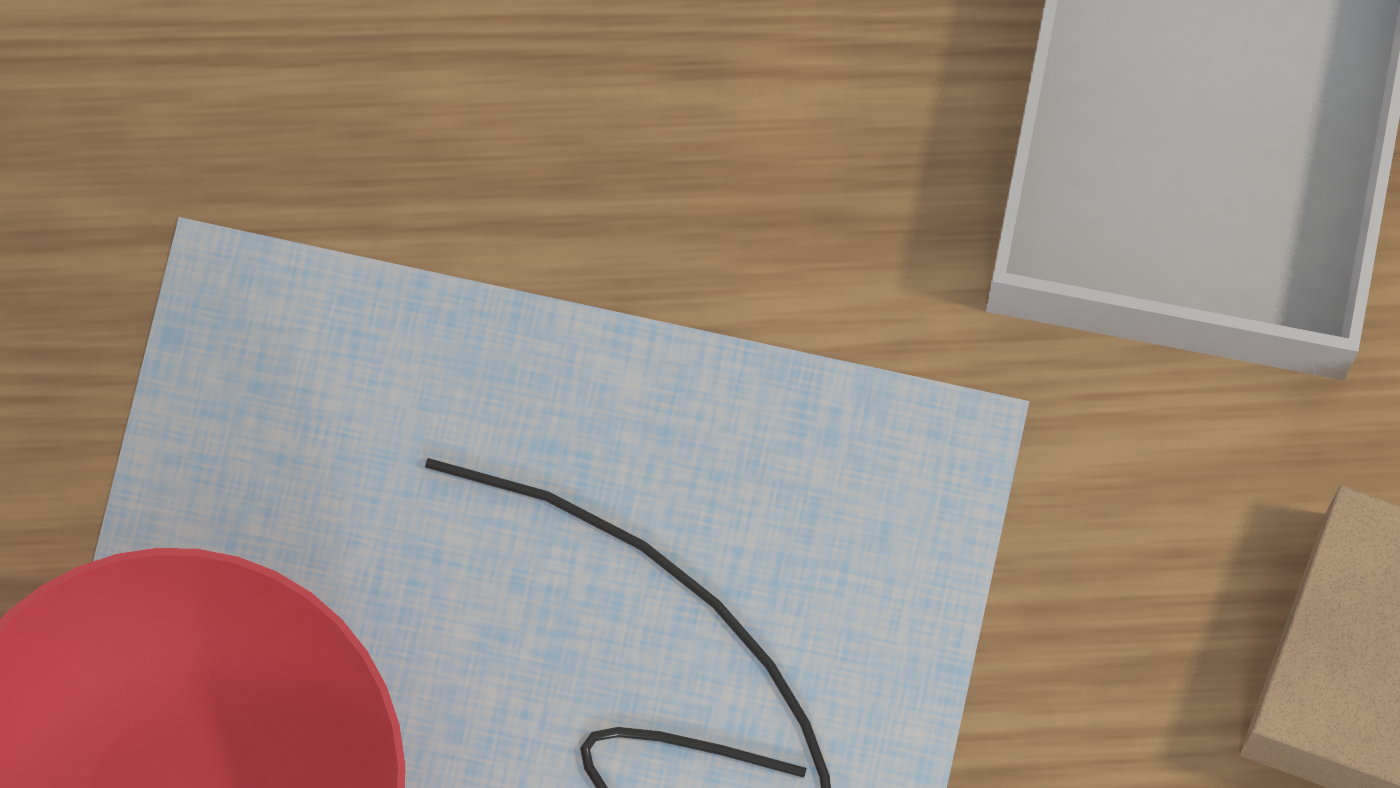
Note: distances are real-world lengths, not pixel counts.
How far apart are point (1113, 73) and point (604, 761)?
35.9 centimetres

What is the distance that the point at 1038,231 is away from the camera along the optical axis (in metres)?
2.491

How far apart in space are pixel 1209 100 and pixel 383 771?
44.8cm

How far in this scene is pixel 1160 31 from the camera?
2.511 meters

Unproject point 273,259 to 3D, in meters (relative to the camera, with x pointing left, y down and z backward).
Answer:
(0.176, -0.056, -2.488)

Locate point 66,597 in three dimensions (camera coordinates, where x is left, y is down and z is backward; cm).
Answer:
(25.2, 8.1, -239.7)

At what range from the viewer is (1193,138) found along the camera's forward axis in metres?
2.501

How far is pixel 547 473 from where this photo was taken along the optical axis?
246.8cm

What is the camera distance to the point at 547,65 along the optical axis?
8.230 ft

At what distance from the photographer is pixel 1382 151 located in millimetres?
2450

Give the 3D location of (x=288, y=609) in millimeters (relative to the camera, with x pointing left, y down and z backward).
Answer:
(164, 86, -2402)

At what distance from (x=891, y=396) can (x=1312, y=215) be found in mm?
191

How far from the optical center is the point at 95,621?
7.927 feet

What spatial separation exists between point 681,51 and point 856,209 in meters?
0.100

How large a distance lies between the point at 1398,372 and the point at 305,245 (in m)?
0.454

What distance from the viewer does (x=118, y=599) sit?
2412mm

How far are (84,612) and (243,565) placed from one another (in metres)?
0.072

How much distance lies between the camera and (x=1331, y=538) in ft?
7.898
